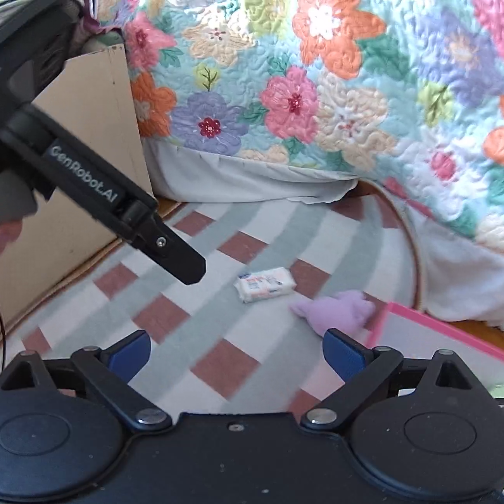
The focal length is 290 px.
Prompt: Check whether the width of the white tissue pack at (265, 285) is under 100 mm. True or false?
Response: true

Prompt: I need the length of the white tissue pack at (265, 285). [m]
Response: 0.091 m

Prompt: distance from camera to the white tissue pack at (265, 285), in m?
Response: 0.446 m

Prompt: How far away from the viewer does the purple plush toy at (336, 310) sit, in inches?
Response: 15.1 in

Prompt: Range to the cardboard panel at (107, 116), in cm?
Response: 44.4 cm

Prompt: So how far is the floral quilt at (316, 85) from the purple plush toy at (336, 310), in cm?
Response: 34.9 cm

